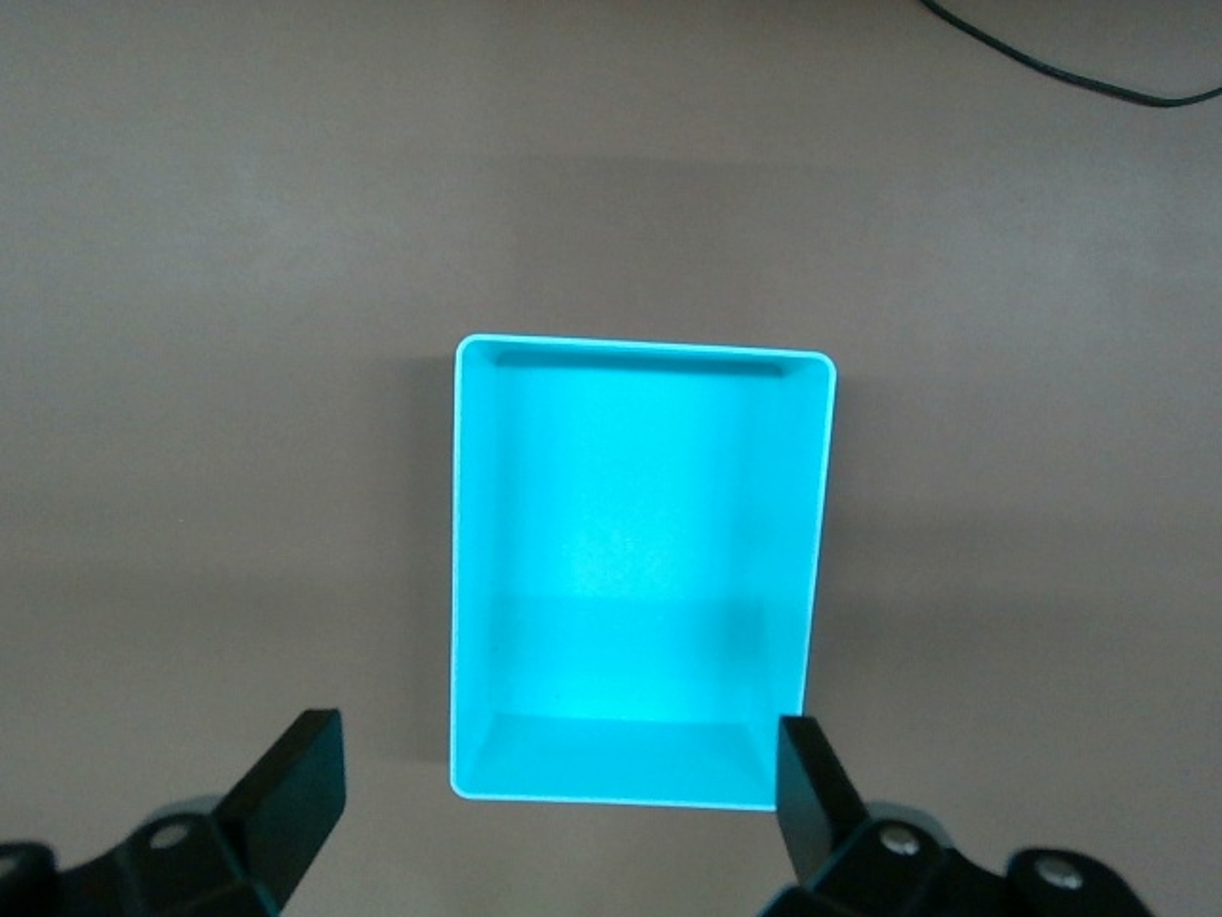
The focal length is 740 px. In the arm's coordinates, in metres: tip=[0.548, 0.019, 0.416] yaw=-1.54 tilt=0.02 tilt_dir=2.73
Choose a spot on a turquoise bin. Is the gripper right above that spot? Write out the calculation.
Turquoise bin: pixel (638, 482)
Where the gripper would land: (600, 473)
Offset right in the image: about 0.027 m
Offset up in the image: about -0.007 m
Image right, in the arm's axes = (cos(yaw), sin(yaw)) = (cos(-1.54), sin(-1.54)) = (0.031, -1.000)
Image up, in the arm's axes = (-sin(yaw), cos(yaw)) = (1.000, 0.031)
Move = offset right * image right + offset up * image up = 0.027 * (0.031, -1.000) + (-0.007) * (1.000, 0.031) = (-0.006, -0.027) m
Target = tip + move = (0.548, 0.019) + (-0.006, -0.027) = (0.542, -0.008) m
Length of the move = sqrt((-0.006)^2 + (-0.027)^2) = 0.028 m
Lined up (within 0.02 m)? 0.028 >= 0.02, so no
